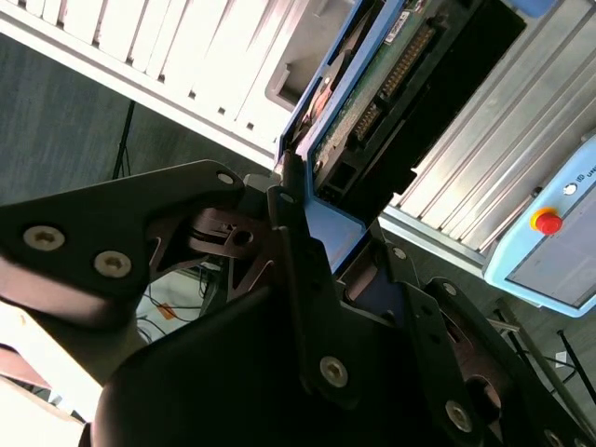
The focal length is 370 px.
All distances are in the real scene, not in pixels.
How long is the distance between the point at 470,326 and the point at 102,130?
144.7cm

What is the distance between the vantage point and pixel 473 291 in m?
1.634

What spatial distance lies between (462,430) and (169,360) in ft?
0.181

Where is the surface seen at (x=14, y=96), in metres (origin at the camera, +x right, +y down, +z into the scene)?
(-0.965, -0.427, 1.246)

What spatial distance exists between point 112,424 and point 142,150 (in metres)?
1.419

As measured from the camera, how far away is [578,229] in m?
0.516

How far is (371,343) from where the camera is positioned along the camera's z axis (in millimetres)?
84

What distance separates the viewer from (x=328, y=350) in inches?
2.78

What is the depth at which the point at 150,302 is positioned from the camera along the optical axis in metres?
1.502

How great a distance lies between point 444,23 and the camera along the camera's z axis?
0.106 meters

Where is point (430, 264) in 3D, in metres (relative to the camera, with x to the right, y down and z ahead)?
(0.575, 0.184, 1.581)

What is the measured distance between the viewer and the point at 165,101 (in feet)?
1.502

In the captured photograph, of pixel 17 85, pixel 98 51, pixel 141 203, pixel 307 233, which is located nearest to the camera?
pixel 141 203

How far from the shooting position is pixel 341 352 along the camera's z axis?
0.236 feet

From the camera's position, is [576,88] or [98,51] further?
[576,88]

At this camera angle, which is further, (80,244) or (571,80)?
(571,80)

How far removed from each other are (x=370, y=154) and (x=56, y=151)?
5.044 feet

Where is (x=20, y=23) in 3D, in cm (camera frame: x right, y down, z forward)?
(-31.5, -22.5, 41.7)

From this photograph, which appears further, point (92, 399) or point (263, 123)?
point (263, 123)

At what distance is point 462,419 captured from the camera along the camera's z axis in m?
0.071

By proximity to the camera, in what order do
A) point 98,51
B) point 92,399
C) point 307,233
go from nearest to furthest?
point 92,399
point 307,233
point 98,51

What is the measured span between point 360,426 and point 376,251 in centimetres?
7.2

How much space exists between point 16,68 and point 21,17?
1.038 meters
